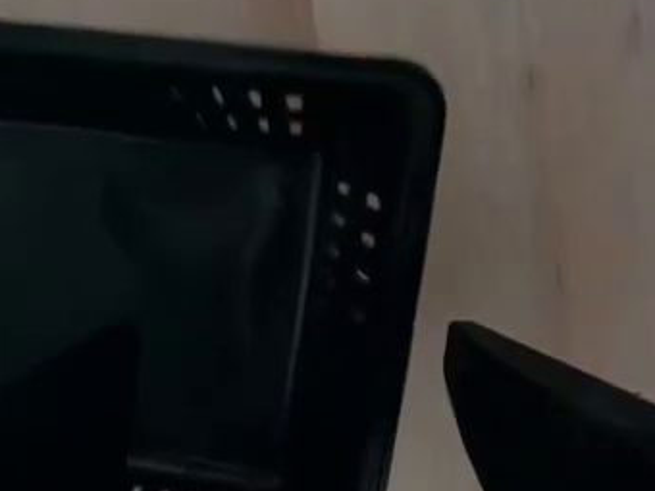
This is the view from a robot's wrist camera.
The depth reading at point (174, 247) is 6.5 inches.
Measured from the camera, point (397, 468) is 7.1 inches away.
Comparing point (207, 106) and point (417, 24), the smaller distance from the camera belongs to point (207, 106).
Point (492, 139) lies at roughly 6.6 inches from the camera.
